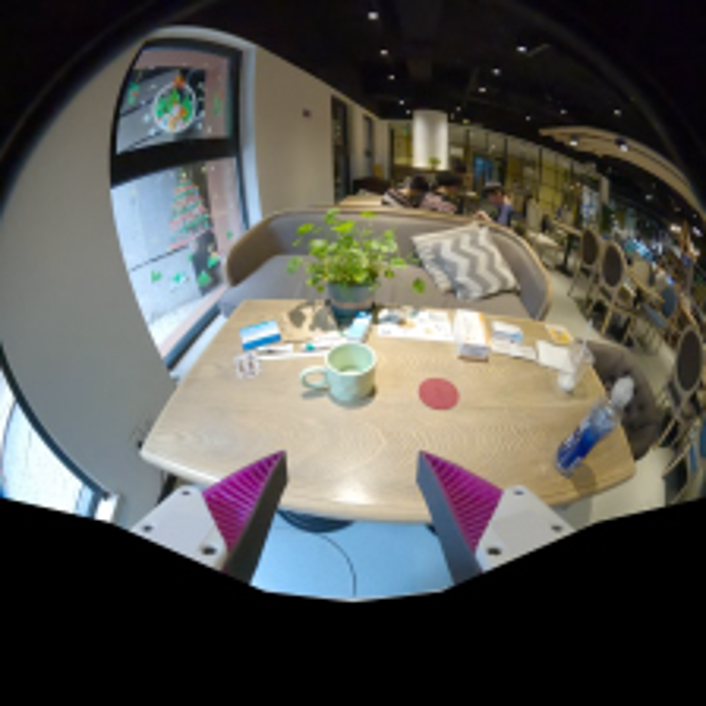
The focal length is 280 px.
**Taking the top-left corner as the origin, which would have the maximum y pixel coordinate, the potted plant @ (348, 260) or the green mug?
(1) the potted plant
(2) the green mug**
2

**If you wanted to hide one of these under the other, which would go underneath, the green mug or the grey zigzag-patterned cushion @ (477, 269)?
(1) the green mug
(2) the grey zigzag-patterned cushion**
1

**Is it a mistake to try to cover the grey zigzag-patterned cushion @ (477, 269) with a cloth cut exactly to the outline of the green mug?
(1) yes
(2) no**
1

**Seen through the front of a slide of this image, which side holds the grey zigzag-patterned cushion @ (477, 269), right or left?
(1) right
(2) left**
1

